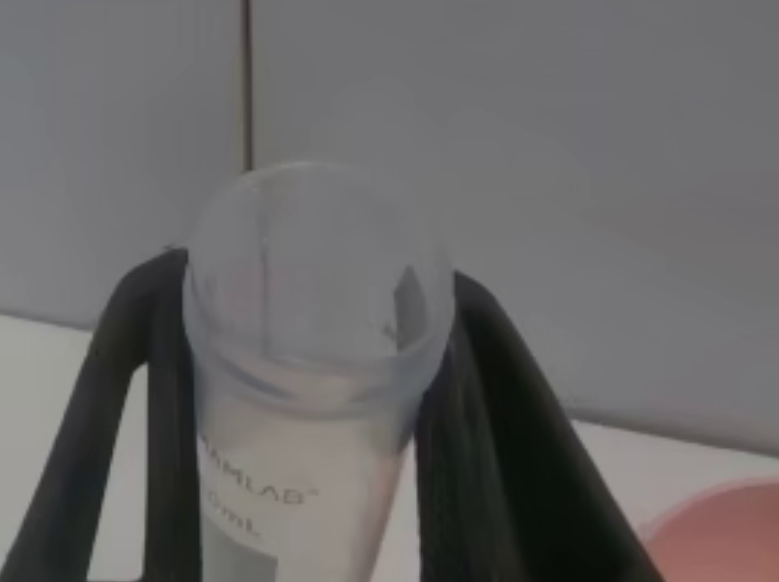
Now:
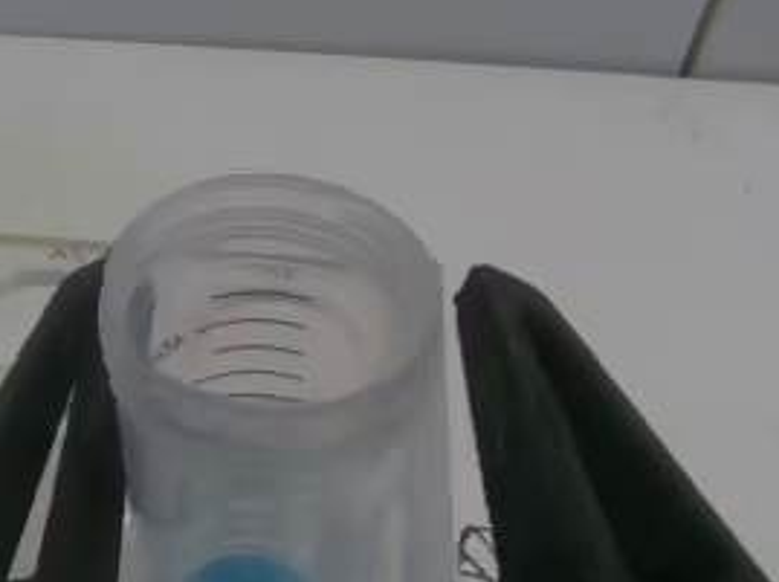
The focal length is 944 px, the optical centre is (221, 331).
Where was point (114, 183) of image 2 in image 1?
out of view
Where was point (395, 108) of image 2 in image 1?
[40, 366]
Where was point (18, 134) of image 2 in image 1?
out of view
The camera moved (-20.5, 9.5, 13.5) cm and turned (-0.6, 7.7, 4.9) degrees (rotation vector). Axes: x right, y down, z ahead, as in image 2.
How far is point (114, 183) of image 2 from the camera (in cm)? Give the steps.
In image 1: out of view, so can't triangulate
Depth by eye ≈ 28.4 cm
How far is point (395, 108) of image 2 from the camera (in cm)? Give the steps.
In image 1: (40, 366)
Lens distortion: small
Corrected for the turn = (40, 366) rotated by (0.6, -7.7, -4.9) degrees = (-92, 379)
Disparity in x = -92 - 395 = -487 px
Pixels from centre = -92 - 221 = -313 px
Depth = (focal length * move right - pixels from centre * move ahead) / disparity = (944 * (-20.5) - (-313) * 13.5) / (-487) = (-19352 - (-4225.5)) / (-487) = -15126.5 / (-487) = 31.1 cm
